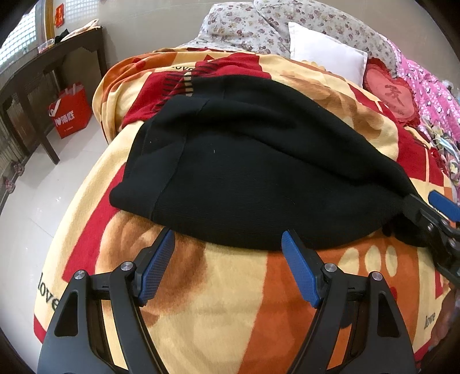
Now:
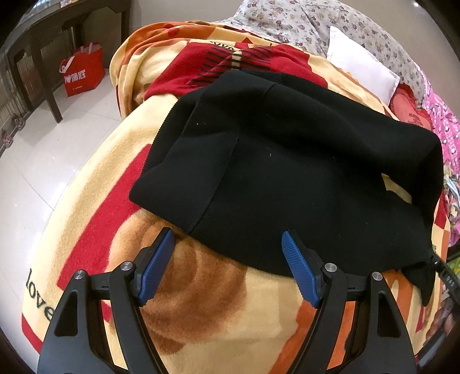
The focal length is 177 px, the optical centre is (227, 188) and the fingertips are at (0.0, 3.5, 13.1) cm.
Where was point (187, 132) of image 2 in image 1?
[144, 150]
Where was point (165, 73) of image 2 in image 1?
[134, 104]
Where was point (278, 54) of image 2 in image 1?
[224, 64]
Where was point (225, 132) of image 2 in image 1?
[173, 144]
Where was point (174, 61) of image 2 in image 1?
[140, 93]
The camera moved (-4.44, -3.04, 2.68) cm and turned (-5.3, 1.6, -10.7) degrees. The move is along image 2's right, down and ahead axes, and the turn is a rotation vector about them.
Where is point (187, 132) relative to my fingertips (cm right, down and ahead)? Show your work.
In image 1: (144, 150)
Lens distortion: too large to triangulate
Depth by eye ≈ 14.0 cm
Right of the camera ≈ -3.4 cm
Down from the camera ≈ -4.7 cm
From the fingertips = (right, down, depth) − fingertips = (-3.4, -4.7, 14.0) − (0.0, 3.5, 13.1) = (-3.4, -8.2, 0.9) cm
Would closing now pinch that exact spot? no
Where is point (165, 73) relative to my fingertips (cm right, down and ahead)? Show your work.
In image 1: (134, 104)
Lens distortion: too large to triangulate
Depth by eye ≈ 19.7 cm
Right of the camera ≈ -8.7 cm
Down from the camera ≈ -15.9 cm
From the fingertips = (right, down, depth) − fingertips = (-8.7, -15.9, 19.7) − (0.0, 3.5, 13.1) = (-8.7, -19.4, 6.6) cm
Would closing now pinch that exact spot? no
